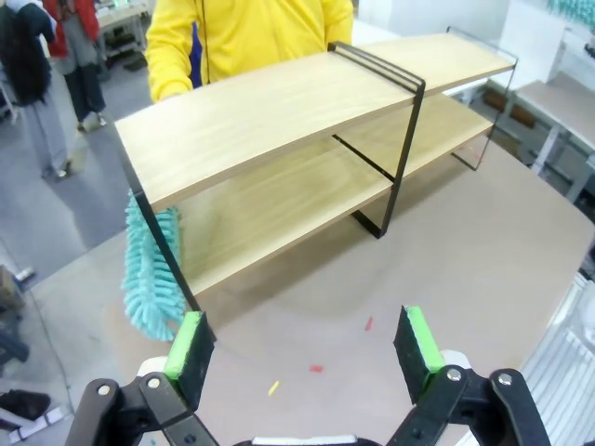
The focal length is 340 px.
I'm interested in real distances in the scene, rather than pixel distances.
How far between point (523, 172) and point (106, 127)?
268.1cm

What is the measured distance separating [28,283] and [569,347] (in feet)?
8.078

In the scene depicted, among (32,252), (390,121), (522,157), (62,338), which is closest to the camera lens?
(390,121)

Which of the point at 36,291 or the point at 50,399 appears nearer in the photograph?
the point at 50,399

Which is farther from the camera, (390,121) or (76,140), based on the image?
(76,140)

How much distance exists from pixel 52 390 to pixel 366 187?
1625 millimetres

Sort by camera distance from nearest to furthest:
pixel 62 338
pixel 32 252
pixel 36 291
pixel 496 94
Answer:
pixel 62 338, pixel 36 291, pixel 32 252, pixel 496 94

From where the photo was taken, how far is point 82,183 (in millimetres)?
2040

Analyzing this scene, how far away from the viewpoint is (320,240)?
71.2 centimetres

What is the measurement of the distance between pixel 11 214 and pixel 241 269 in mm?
2451

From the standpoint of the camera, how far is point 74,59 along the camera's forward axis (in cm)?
203.3

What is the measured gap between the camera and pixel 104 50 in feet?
11.256

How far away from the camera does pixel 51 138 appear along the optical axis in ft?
6.458

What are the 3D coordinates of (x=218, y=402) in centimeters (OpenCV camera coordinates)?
(-13.2, 29.0, 49.8)

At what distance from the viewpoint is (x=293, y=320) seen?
59.7 cm

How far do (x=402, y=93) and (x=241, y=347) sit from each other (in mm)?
492

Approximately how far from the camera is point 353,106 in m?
0.426

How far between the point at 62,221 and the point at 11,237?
0.468 meters

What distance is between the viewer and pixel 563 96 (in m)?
1.496

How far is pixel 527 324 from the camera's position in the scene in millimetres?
569

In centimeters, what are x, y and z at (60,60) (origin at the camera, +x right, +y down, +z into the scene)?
(-186.6, -131.9, 195.4)

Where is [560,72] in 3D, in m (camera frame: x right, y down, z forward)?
(1.987, -1.173, 1.789)

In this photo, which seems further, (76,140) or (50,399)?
(76,140)
